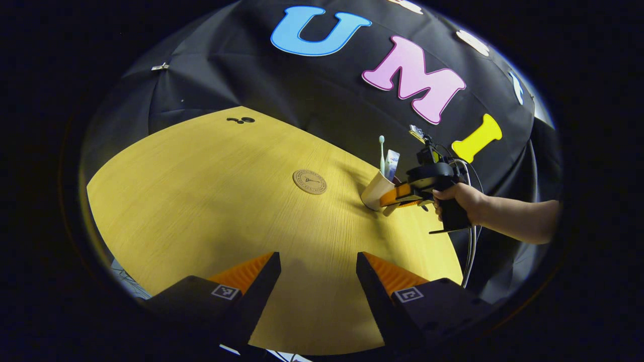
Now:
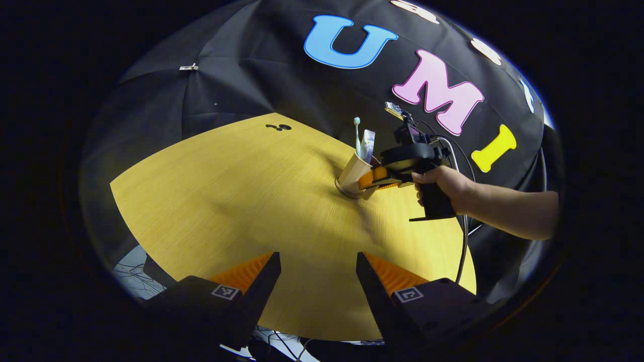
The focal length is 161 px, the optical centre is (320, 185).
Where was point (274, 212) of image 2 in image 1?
[217, 210]
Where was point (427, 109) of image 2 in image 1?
[402, 96]
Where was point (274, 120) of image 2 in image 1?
[240, 113]
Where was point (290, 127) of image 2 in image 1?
[253, 120]
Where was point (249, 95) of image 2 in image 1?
[216, 89]
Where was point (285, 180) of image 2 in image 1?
[235, 175]
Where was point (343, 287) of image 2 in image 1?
[293, 298]
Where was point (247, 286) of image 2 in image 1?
on the gripper
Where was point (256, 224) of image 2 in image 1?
[196, 224]
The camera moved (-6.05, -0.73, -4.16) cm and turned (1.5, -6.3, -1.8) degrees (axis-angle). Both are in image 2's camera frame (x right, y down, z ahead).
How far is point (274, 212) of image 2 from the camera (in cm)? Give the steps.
In image 1: (217, 210)
Lens distortion: too large to triangulate
Depth by eye: about 27.8 cm
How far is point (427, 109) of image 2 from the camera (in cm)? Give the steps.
In image 1: (402, 96)
Lens distortion: too large to triangulate
Depth by eye: about 46.1 cm
